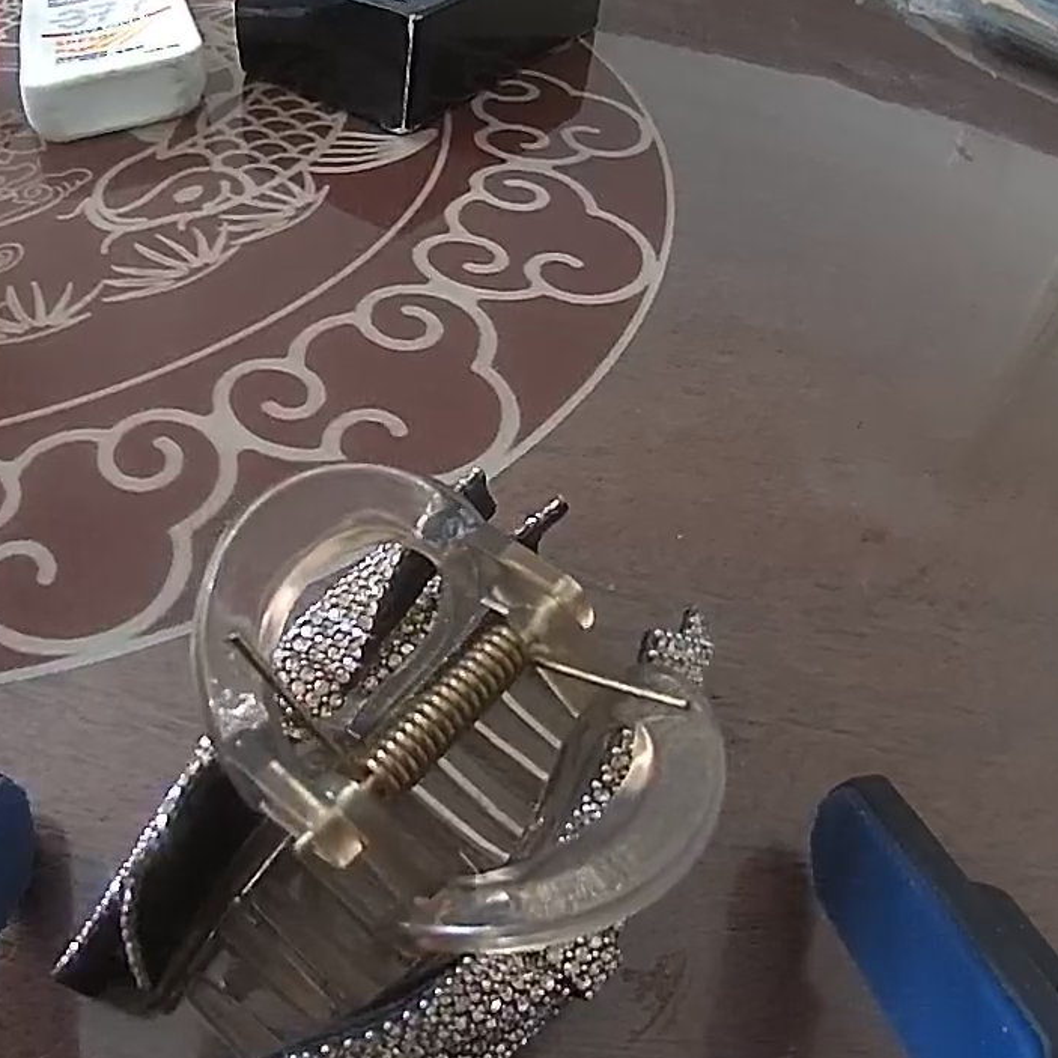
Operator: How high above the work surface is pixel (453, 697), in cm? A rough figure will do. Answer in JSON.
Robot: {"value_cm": 4}
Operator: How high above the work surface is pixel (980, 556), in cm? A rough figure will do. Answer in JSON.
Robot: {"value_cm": 0}
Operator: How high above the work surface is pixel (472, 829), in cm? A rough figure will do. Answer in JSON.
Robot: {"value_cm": 4}
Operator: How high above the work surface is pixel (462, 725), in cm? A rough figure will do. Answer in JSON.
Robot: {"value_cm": 4}
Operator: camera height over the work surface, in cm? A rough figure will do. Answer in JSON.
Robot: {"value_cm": 12}
